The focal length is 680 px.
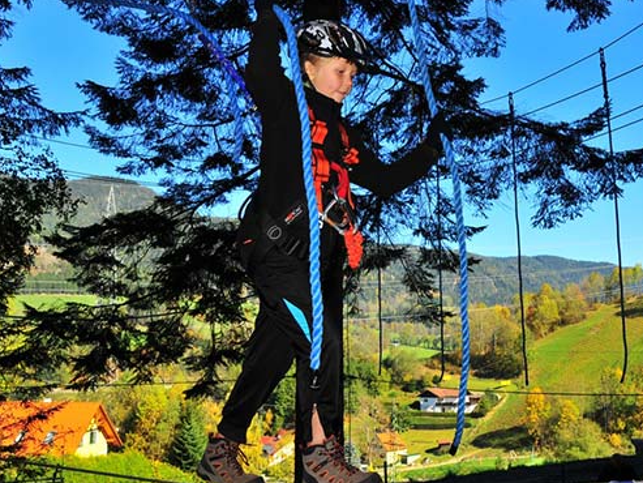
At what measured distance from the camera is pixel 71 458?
172ft

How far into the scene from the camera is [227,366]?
8.10m

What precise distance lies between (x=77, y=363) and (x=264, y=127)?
6.21 meters

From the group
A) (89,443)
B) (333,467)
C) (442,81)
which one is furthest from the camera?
(89,443)

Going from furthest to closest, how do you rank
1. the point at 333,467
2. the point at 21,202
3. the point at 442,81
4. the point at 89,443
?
the point at 89,443, the point at 21,202, the point at 442,81, the point at 333,467

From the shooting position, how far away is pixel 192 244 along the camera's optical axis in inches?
304

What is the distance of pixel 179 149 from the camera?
8.16m

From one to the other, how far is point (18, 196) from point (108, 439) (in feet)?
175

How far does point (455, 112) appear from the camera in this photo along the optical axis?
7.62 meters

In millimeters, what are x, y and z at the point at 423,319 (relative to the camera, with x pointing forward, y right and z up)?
(8365, 1243, -948)

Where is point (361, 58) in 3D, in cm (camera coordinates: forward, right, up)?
(230, 14, 62)

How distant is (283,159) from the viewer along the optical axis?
2.26 m

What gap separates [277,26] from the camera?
2261 millimetres

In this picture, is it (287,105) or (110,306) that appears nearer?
(287,105)

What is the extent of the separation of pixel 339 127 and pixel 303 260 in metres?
0.53

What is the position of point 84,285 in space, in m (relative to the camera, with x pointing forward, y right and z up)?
(8.20, -2.84, -0.52)

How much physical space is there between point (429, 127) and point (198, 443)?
6065cm

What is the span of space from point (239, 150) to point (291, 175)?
596 mm

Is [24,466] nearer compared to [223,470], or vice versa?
[223,470]

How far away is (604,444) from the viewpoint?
251 feet

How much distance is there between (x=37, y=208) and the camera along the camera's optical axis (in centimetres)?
945

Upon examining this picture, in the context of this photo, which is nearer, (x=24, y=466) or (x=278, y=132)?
(x=278, y=132)

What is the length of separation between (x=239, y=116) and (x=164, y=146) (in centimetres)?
544
